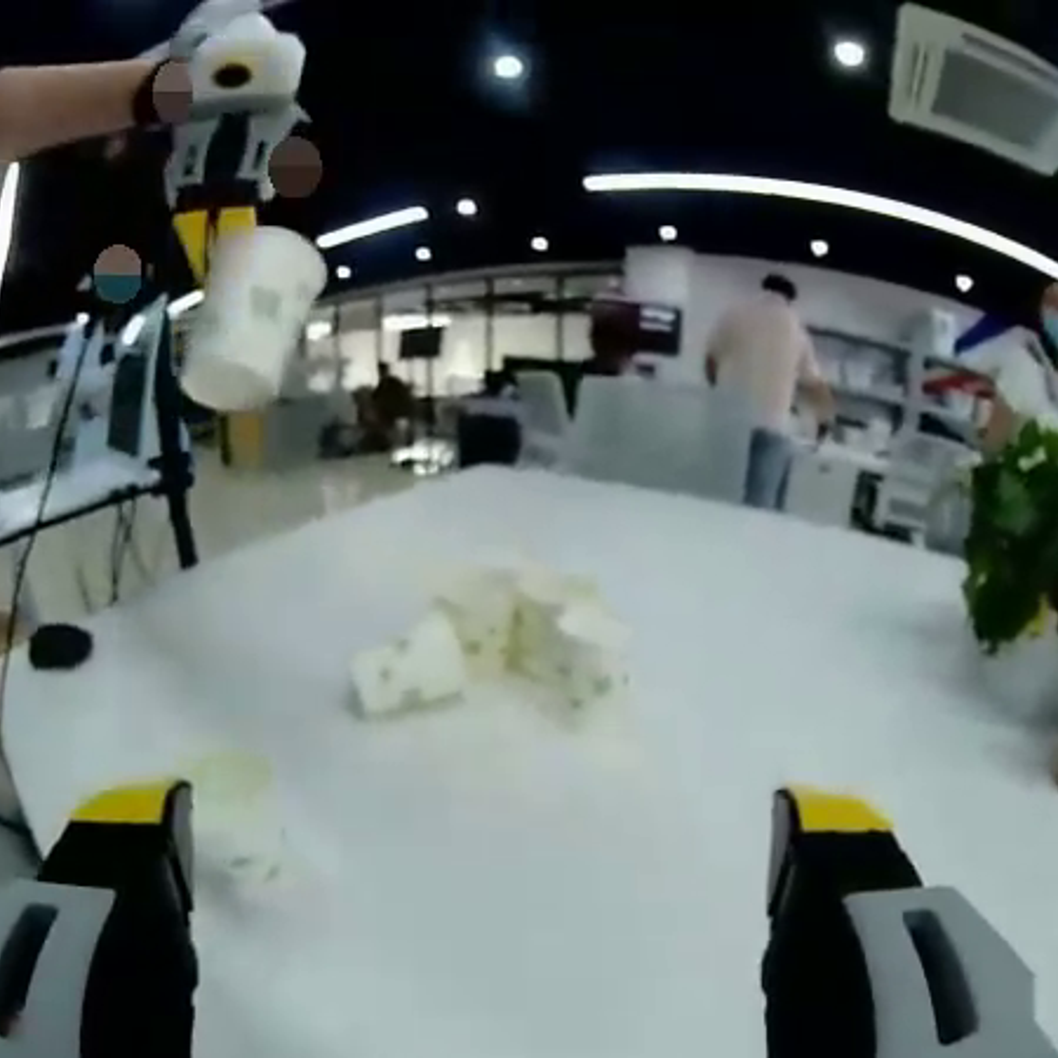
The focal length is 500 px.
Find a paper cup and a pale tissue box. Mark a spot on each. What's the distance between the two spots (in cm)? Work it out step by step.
Paper cup: pixel (266, 280), depth ≈ 20.2 cm
Pale tissue box: pixel (417, 671), depth ≈ 36.4 cm
Offset in the image plane ≈ 22.7 cm
Depth offset = 36.4 - 20.2 = 16.2 cm
Distance = √(offset in the image plane² + depth offset²) = √(22.7² + 16.2²) = 27.9 cm
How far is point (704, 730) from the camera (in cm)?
35.1
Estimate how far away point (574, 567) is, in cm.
66.3
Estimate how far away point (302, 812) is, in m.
0.280
